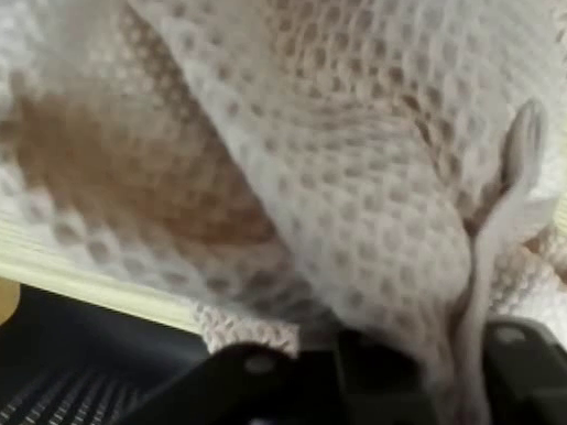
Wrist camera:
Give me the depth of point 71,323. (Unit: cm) 69.1 cm
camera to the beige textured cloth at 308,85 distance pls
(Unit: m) 0.135 m
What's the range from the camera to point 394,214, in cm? 12.5 cm
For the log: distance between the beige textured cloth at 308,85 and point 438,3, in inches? 1.0 in
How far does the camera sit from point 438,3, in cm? 13.8 cm
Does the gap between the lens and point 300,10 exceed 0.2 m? no
